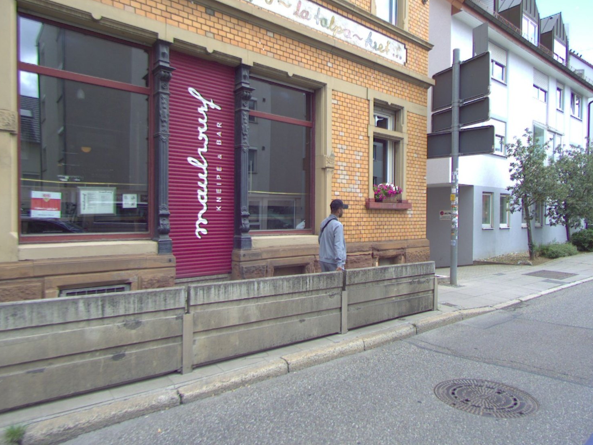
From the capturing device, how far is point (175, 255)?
18.8 ft

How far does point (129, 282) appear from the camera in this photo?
511 cm

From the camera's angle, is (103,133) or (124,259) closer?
(124,259)

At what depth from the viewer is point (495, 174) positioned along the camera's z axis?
624 inches

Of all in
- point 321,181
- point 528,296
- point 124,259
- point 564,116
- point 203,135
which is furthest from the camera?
point 564,116

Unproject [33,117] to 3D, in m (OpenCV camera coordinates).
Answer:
(-5.51, -2.12, 8.39)

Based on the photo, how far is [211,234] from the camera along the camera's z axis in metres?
6.10

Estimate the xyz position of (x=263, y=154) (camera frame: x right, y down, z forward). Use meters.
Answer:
(-1.00, -1.99, 12.16)

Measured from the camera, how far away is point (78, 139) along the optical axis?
34.7 ft

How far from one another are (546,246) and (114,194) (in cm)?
1645

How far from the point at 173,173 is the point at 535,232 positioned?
58.8 ft

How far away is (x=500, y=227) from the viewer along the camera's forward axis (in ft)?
53.2

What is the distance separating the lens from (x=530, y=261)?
1380cm

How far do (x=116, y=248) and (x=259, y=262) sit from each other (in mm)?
2111

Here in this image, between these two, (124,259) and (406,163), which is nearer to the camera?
(124,259)

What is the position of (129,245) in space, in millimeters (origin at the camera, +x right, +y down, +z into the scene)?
(-2137, 282, 5124)

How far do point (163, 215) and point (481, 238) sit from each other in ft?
43.3

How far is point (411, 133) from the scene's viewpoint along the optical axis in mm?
8914

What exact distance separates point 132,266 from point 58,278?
823mm

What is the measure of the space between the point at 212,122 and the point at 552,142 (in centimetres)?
1747

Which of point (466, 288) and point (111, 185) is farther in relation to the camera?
point (466, 288)

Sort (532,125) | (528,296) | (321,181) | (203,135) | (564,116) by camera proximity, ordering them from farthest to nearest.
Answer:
(564,116), (532,125), (528,296), (321,181), (203,135)

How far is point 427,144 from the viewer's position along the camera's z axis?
994 centimetres
